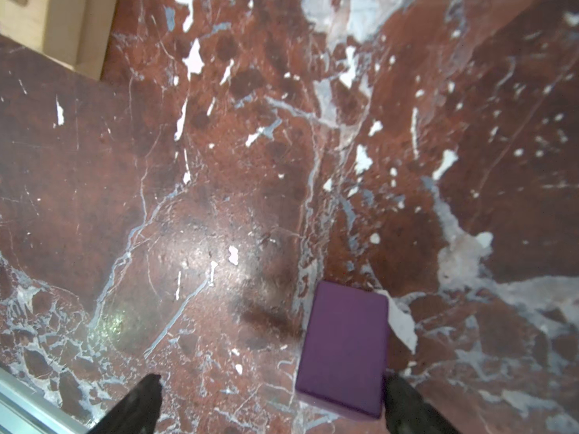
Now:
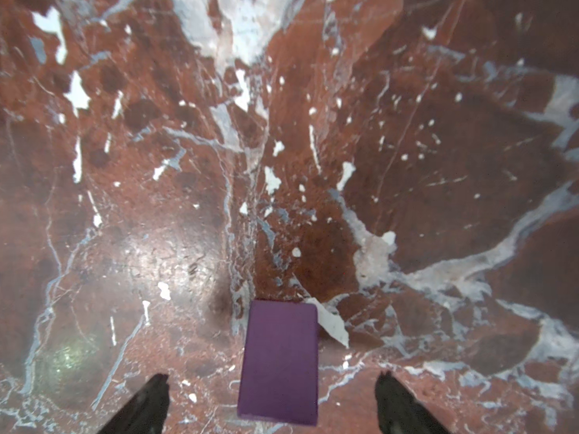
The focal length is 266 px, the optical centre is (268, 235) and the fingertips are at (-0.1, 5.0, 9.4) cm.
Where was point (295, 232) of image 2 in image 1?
[377, 216]
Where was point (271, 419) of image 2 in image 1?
[322, 406]
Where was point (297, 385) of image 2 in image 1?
[358, 371]
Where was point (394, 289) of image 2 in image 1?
[480, 298]
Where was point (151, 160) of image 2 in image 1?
[247, 127]
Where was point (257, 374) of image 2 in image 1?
[316, 351]
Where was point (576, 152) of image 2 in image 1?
out of view
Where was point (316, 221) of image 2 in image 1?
[402, 209]
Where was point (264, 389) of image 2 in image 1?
[321, 367]
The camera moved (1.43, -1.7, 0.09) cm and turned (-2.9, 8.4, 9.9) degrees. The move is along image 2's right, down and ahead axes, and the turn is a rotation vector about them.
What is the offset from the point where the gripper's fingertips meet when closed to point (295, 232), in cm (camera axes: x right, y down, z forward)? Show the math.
In image 1: (377, 216)
Lens distortion: small
Corrected for the turn = (377, 216) rotated by (2.9, -8.4, -9.9) degrees = (329, 189)
Disparity in y = 189 - 232 = -43 px
Pixels from centre = 189 - 235 = -46 px
Depth = (focal length · move down - pixels from centre · move ahead) / disparity = (266 · (-1.7) - (-46) · 0.09) / (-43) = (-452.2 - (-4.14)) / (-43) = -448.06 / (-43) = 10.4 cm
Right of the camera = (x - centre x) · depth / focal length = (295 - 268) · 10.4 / 266 = 1.1 cm
Down from the camera = (y - centre y) · depth / focal length = (232 - 235) · 10.4 / 266 = -0.1 cm
From the fingertips = (right, down, depth) - fingertips = (1.1, -0.1, 10.4) - (-0.1, 5.0, 9.4) = (1.2, -5.1, 1.0) cm
Between the fingers? no
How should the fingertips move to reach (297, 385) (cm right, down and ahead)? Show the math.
In image 1: (358, 371)
Lens distortion: small
Corrected for the turn = (358, 371) rotated by (2.9, -8.4, -9.9) degrees = (334, 336)
Disparity in y = 336 - 385 = -49 px
Pixels from centre = 336 - 235 = 101 px
Depth = (focal length · move down - pixels from centre · move ahead) / disparity = (266 · (-1.7) - 101 · 0.09) / (-49) = (-452.2 - 9.09) / (-49) = -461.29 / (-49) = 9.4 cm
Right of the camera ≈ 1.0 cm
Down from the camera ≈ 5.0 cm
From the fingertips = (right, down, depth) - fingertips = (1.0, 5.0, 9.4) - (-0.1, 5.0, 9.4) = (1.1, 0.0, 0.0) cm
Between the fingers? yes
